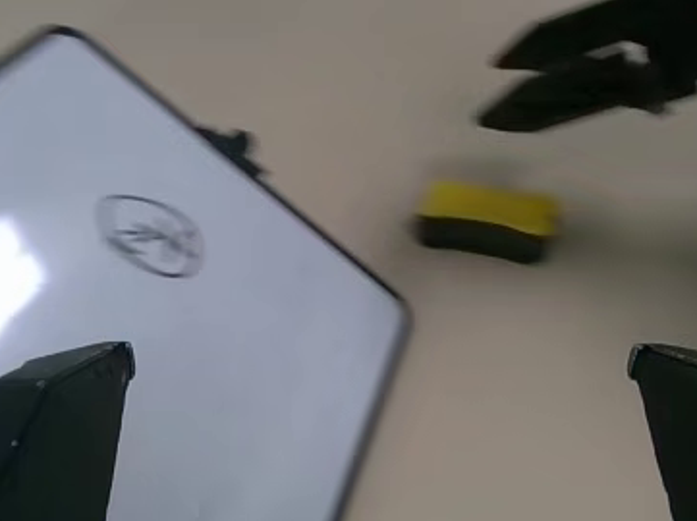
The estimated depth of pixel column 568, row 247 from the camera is 387 millimeters.
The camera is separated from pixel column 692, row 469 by 89 millimeters.
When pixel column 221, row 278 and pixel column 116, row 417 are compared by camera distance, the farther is pixel column 221, row 278.
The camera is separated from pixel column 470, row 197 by 399 millimeters.
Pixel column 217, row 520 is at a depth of 245 millimeters.
